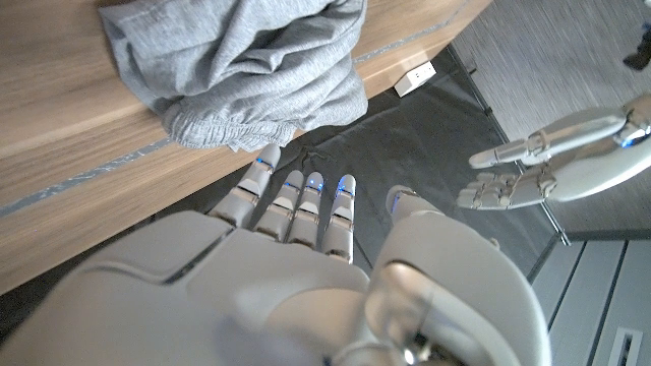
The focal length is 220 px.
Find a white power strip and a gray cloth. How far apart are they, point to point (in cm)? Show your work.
White power strip: at (421, 74), depth ≈ 82.7 cm
Gray cloth: at (236, 65), depth ≈ 20.0 cm
Difference in the image plane ≈ 52.8 cm
Depth difference = 82.7 − 20.0 = 62.7 cm
Distance = √(difference in the image plane² + depth difference²) = √(52.8² + 62.7²) = 82.0 cm
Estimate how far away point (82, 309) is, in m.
0.05
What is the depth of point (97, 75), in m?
0.16
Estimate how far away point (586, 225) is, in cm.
121.9
